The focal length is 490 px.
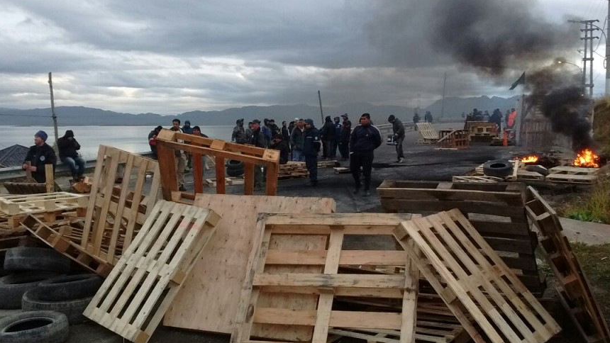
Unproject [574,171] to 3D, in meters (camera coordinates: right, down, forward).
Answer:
(7.05, 0.01, 12.95)

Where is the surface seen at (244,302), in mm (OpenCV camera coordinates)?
(-573, 1236, 4649)

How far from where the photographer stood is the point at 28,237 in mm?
6233

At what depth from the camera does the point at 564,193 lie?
11.7 m

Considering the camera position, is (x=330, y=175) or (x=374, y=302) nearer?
(x=374, y=302)

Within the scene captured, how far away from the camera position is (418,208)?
210 inches

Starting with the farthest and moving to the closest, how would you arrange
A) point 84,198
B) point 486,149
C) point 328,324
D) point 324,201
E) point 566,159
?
point 486,149, point 566,159, point 84,198, point 324,201, point 328,324

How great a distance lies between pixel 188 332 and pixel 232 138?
41.1 ft

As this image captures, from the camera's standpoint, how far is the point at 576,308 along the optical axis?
4426mm

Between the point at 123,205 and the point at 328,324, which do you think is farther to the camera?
the point at 123,205

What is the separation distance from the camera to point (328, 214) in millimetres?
5076

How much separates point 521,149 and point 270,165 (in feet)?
65.5

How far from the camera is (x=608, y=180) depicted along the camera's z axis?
10.8m

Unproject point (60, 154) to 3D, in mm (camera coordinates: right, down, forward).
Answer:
(-6471, -458, 13103)

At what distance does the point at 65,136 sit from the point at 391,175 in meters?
9.46

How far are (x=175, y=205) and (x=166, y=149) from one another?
115 centimetres

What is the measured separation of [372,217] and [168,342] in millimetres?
2353

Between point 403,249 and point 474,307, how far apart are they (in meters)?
1.02

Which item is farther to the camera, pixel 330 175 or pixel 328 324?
pixel 330 175

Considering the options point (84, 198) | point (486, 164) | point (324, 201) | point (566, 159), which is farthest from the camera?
point (566, 159)

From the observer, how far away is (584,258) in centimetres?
672

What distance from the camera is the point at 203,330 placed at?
16.3 ft

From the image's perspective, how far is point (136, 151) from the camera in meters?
22.0
